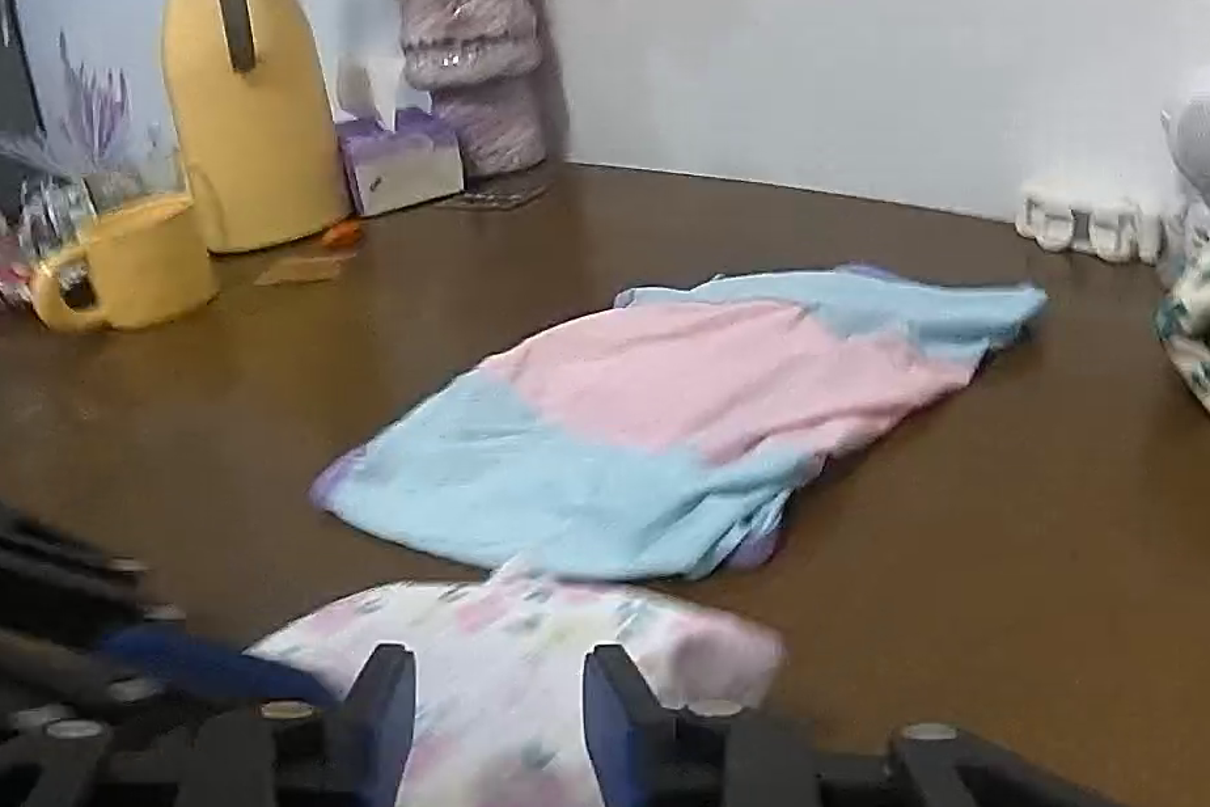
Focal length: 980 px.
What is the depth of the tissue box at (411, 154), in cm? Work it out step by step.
True span ≈ 10.5 cm
Edges: (344, 172), (457, 143)
Span in the image = sqrt((457 - 344)^2 + (172 - 143)^2) = 117 px
Depth = focal length * true span / span in the image = 980 * 10.5 / 117 = 87.9 cm
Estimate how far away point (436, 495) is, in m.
0.394
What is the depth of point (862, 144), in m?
0.688
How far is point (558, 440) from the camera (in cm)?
40.6
